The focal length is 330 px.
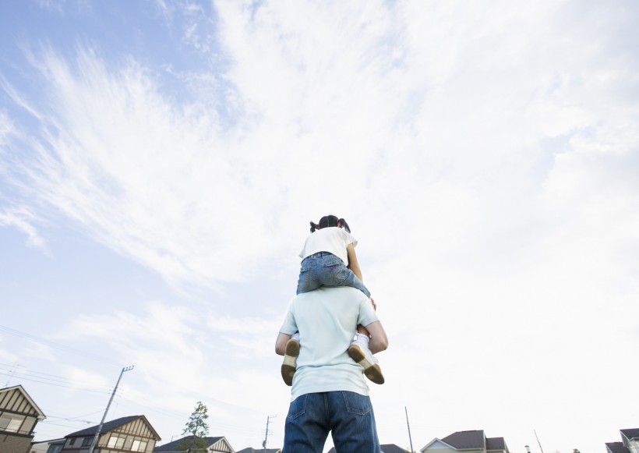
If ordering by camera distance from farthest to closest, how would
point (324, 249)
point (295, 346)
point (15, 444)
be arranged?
point (15, 444)
point (324, 249)
point (295, 346)

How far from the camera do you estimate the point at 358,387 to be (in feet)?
6.23

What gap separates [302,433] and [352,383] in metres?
0.36

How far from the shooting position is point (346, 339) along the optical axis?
2129 millimetres

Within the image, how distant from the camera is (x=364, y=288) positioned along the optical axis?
2.58 metres

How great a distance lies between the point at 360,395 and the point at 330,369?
0.21m

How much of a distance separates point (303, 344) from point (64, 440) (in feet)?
193

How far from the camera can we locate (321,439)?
186 centimetres

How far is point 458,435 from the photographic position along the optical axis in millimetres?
47688

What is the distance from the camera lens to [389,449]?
173 feet

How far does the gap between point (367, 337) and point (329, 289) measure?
1.39 feet

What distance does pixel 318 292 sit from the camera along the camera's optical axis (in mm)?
2455

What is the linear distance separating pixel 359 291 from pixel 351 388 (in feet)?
2.38

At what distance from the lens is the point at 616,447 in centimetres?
5747

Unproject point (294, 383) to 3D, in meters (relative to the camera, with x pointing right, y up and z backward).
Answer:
(-0.15, -0.95, -2.01)

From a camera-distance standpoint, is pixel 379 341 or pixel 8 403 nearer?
pixel 379 341

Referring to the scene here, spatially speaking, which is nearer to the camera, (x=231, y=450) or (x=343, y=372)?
(x=343, y=372)

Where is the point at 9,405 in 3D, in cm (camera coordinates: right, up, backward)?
(-3000, -1736, -3216)

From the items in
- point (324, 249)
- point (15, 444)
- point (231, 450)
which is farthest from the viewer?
point (231, 450)

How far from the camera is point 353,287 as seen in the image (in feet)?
8.15

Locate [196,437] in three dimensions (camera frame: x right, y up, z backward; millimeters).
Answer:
(-11764, -20168, -31828)

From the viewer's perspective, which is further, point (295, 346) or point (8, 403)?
point (8, 403)

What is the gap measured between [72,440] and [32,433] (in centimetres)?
1103
